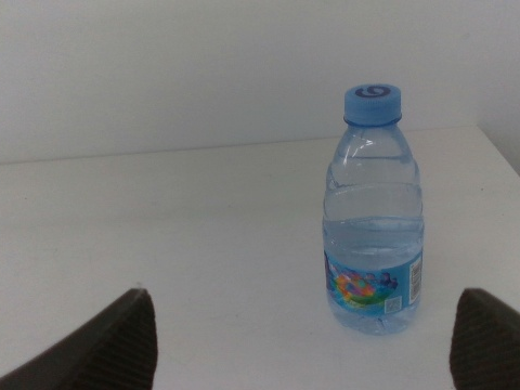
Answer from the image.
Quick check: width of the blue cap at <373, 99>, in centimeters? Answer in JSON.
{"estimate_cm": 2.9}
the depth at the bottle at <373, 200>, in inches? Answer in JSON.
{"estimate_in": 11.1}
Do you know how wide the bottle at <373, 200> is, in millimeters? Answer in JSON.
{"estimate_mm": 58}
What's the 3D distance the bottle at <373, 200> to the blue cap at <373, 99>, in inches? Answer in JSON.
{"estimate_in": 2.4}
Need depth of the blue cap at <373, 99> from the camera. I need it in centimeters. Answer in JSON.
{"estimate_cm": 25.3}
